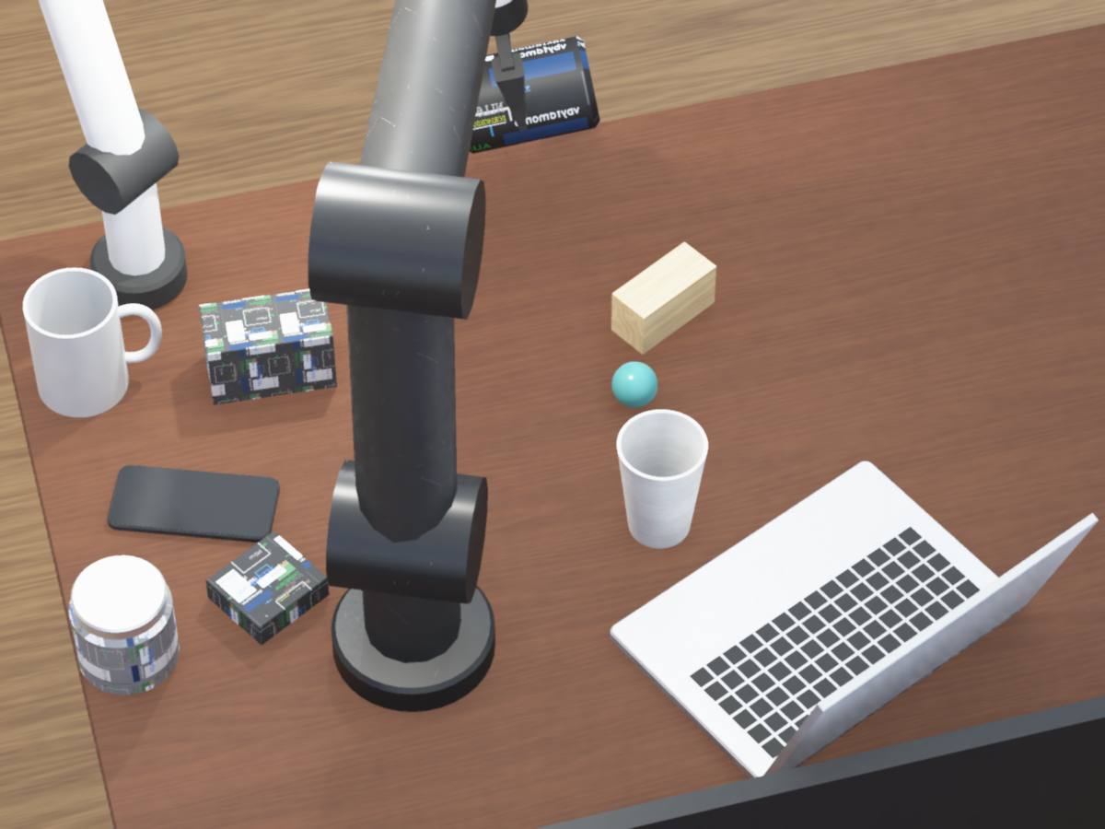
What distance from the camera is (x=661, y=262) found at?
3205 mm

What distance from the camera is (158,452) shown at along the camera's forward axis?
312.3cm

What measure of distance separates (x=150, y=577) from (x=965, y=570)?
726mm

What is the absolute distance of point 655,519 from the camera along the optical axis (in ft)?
9.879

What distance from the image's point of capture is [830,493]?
3078 millimetres

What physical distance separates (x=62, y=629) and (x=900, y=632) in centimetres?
128.3

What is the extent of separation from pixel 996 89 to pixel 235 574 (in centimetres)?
97.1

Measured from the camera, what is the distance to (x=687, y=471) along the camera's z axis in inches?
119.68

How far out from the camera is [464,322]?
3.225 meters

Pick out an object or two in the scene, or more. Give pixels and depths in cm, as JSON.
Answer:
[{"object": "cup", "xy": [660, 474], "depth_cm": 306.1}, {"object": "phone", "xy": [193, 503], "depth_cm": 307.5}]

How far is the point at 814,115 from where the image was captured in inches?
133.94

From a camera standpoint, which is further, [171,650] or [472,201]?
[171,650]

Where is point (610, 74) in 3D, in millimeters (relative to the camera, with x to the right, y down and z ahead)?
(78, -454, 4494)

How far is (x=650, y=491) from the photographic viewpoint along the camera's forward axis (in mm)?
2974

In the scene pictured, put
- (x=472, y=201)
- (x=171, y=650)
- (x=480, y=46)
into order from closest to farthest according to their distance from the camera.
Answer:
(x=472, y=201) < (x=480, y=46) < (x=171, y=650)

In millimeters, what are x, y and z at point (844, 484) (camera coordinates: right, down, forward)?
(268, 64, 3084)

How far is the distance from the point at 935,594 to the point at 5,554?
4.557ft

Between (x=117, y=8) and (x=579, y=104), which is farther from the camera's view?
(x=117, y=8)
